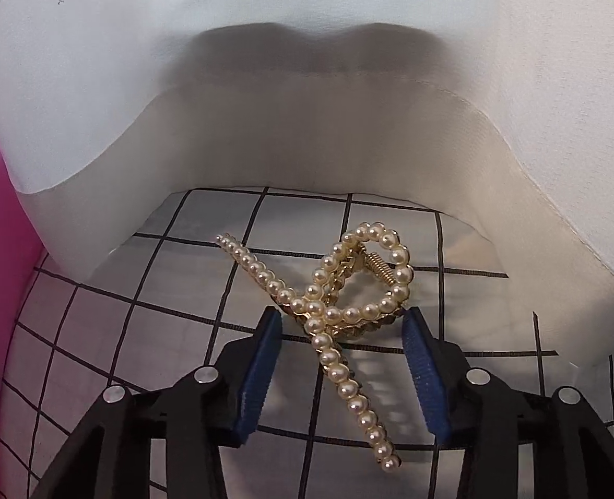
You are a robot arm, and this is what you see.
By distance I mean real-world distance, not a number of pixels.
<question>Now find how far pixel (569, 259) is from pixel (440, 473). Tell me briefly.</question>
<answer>The straight-line distance between pixel (440, 473) and pixel (569, 259) is 8.8cm.</answer>
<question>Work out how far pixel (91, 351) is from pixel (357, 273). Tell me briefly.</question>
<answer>distance from pixel (91, 351) to pixel (357, 273) is roughly 13.6cm</answer>
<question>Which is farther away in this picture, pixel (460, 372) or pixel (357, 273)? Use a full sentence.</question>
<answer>Of pixel (460, 372) and pixel (357, 273), the one with the larger depth is pixel (357, 273).</answer>
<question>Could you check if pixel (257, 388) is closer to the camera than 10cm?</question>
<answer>Yes.</answer>
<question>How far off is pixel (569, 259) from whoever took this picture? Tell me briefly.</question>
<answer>The camera sees pixel (569, 259) at a depth of 6.8cm.</answer>
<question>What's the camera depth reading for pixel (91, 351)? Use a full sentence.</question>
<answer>Seen from the camera, pixel (91, 351) lies at a depth of 12.7cm.</answer>
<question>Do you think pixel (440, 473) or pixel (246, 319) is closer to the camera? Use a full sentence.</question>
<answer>Of pixel (440, 473) and pixel (246, 319), the lower depth value goes to pixel (440, 473).</answer>
